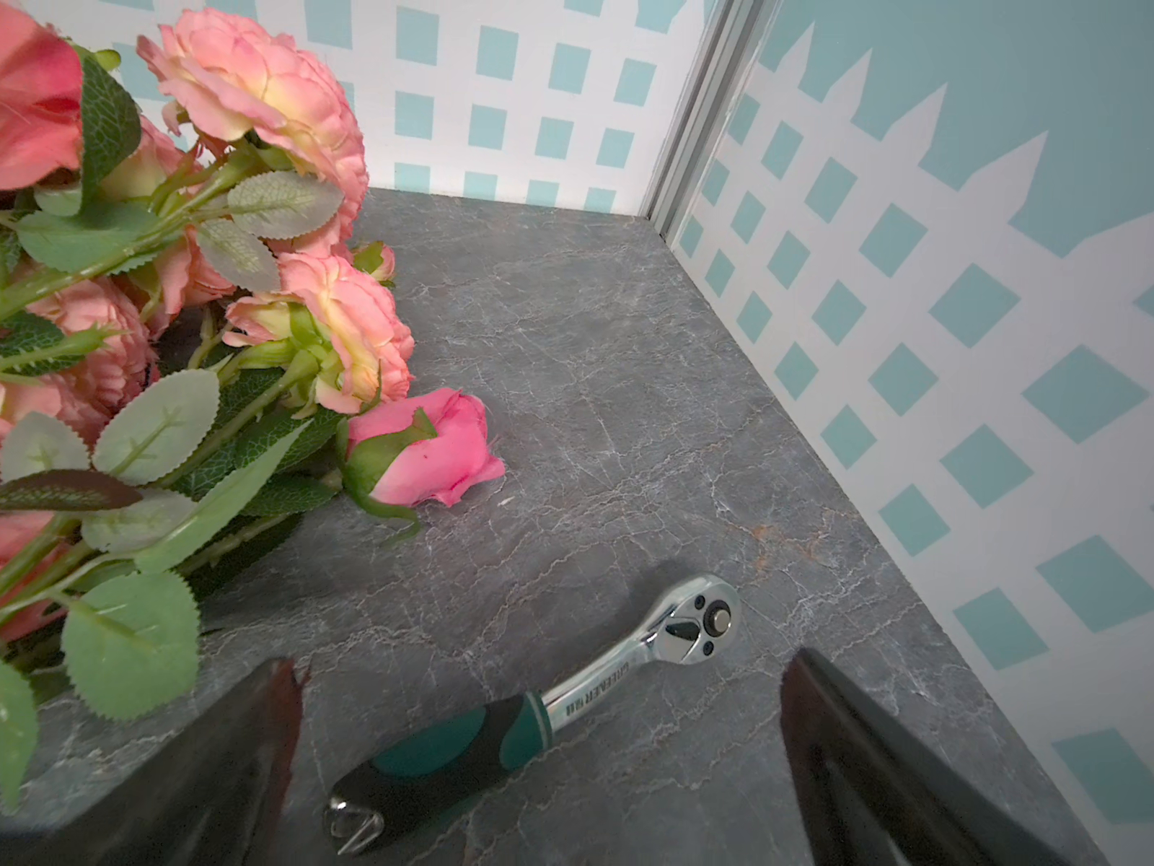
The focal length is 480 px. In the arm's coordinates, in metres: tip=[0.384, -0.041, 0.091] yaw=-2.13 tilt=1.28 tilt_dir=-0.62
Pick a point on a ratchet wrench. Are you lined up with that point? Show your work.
Ratchet wrench: at (526, 720)
Where the gripper would land if it went straight down: (488, 781)
Error right in the picture: about 0.011 m
Error up in the picture: about 0.015 m
Picture right, in the arm's axes = (cos(yaw), sin(yaw)) = (cos(-2.13), sin(-2.13)) = (-0.531, -0.848)
Picture up, in the arm's axes = (-sin(yaw), cos(yaw)) = (0.848, -0.531)
Move = error right * picture right + error up * picture up = 0.011 * (-0.531, -0.848) + 0.015 * (0.848, -0.531) = (0.007, -0.017) m
New position = tip + move = (0.384, -0.041) + (0.007, -0.017) = (0.391, -0.058) m
Distance to move = sqrt(0.007^2 + (-0.017)^2) = 0.018 m
Lined up (within 0.02 m)? 0.018 < 0.02, so yes
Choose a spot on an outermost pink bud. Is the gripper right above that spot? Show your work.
Outermost pink bud: at (424, 449)
Where the gripper would land if it went straight down: (488, 781)
Error right in the picture: about -0.035 m
Error up in the picture: about 0.090 m
Picture right, in the arm's axes = (cos(yaw), sin(yaw)) = (cos(-2.13), sin(-2.13)) = (-0.531, -0.848)
Picture up, in the arm's axes = (-sin(yaw), cos(yaw)) = (0.848, -0.531)
Move = error right * picture right + error up * picture up = -0.035 * (-0.531, -0.848) + 0.090 * (0.848, -0.531) = (0.095, -0.018) m
New position = tip + move = (0.384, -0.041) + (0.095, -0.018) = (0.479, -0.059) m
Distance to move = sqrt(0.095^2 + (-0.018)^2) = 0.097 m
Lined up (within 0.02 m)? 0.097 >= 0.02, so no
